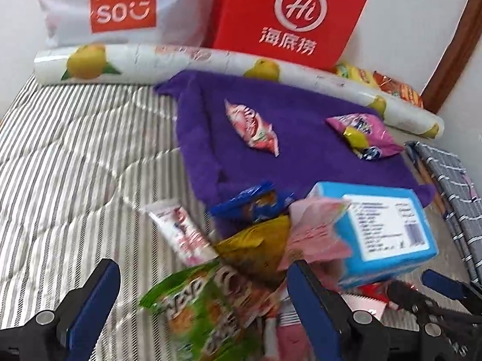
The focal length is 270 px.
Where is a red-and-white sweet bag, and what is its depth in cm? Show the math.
Location: (252, 127)
Endpoints: (225, 106), (279, 151)
Apparent size = sqrt((279 - 225)^2 + (151 - 106)^2) = 70 px
Actual size: about 8.6 cm
Distance from the camera = focal length * actual size / apparent size = 270 * 8.6 / 70 = 33.2 cm
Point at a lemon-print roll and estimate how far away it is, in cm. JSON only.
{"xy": [130, 62], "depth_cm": 31.5}
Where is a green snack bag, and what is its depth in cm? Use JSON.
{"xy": [204, 322], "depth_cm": 15.2}
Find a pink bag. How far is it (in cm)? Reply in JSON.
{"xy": [366, 134], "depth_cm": 32.2}
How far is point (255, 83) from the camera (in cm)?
36.0
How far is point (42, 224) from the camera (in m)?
0.21
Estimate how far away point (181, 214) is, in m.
0.23
